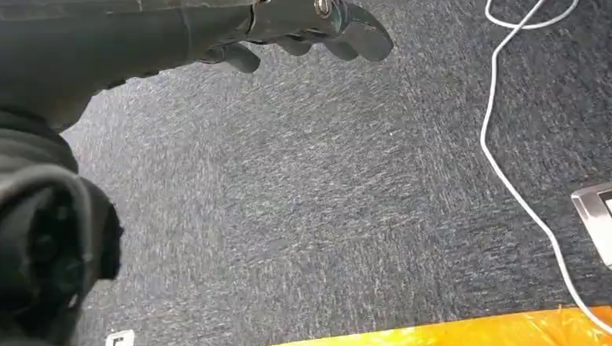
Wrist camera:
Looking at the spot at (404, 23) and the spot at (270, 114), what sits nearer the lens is the spot at (404, 23).
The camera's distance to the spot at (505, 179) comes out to 523 millimeters.
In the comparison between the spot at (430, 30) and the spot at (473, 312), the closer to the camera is the spot at (473, 312).
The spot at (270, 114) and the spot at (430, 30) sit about 405 millimeters from each other.
